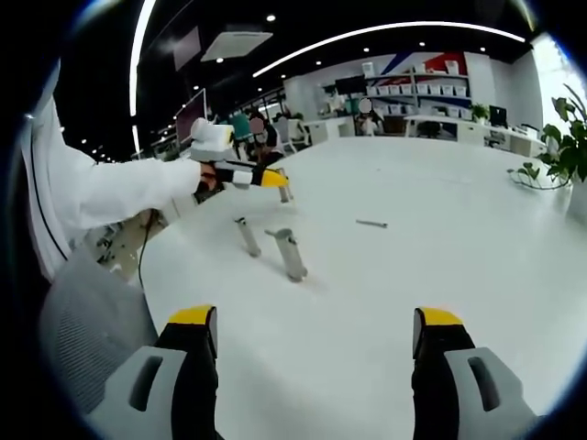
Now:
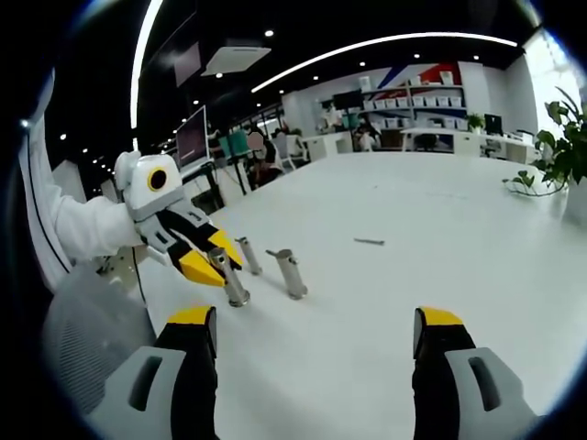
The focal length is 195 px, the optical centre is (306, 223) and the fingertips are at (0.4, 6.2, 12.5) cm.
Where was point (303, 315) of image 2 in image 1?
[302, 299]
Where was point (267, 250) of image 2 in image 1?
[266, 230]
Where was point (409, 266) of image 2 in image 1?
[412, 250]
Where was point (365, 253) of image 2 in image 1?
[367, 236]
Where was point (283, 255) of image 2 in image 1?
[283, 235]
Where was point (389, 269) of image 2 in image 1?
[391, 252]
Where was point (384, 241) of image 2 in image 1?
[387, 224]
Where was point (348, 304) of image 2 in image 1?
[348, 288]
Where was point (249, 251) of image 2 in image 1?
[247, 232]
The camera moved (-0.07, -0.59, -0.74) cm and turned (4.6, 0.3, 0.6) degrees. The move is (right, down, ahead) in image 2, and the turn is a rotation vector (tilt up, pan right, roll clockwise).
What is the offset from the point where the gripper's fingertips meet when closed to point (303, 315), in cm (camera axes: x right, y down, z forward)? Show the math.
In image 1: (302, 299)
Lens distortion: small
With the camera's turn undone = (302, 299) rotated by (-4.6, -0.3, -0.6) degrees = (302, 318)
Parallax in y = 318 − 315 = 3 px, too small to triangulate
Estimated depth ≈ 20.6 cm
Right of the camera ≈ -0.4 cm
Down from the camera ≈ 10.6 cm
Offset = (right, down, depth) − fingertips = (-0.4, 10.6, 20.6) − (0.4, 6.2, 12.5) = (-0.8, 4.4, 8.1) cm
Is that point where the fingertips would close? no
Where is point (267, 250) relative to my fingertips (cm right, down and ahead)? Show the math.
In image 1: (266, 230)
Lens distortion: small
With the camera's turn undone = (266, 230) rotated by (-4.6, -0.3, -0.6) degrees = (265, 246)
Parallax in y = 246 − 250 = -4 px, too small to triangulate
Estimated depth ≈ 32.8 cm
Right of the camera ≈ -6.7 cm
Down from the camera ≈ 4.7 cm
Offset = (right, down, depth) − fingertips = (-6.7, 4.7, 32.8) − (0.4, 6.2, 12.5) = (-7.1, -1.5, 20.3) cm
Is that point where the fingertips would close? no
